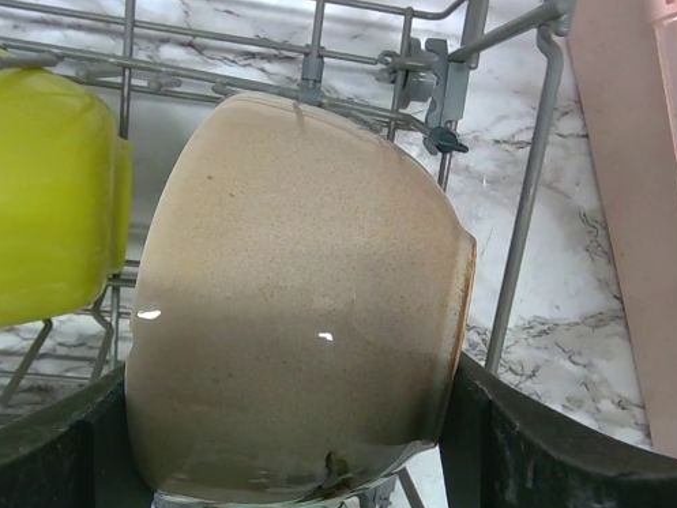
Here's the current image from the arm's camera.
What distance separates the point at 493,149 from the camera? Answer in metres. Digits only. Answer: 0.330
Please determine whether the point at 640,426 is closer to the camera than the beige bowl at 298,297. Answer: no
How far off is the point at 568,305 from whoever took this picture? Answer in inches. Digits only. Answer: 14.0
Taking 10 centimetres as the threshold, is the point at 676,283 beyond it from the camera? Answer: yes
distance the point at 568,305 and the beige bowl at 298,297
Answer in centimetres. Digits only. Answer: 29.9
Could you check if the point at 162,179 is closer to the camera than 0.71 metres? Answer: yes
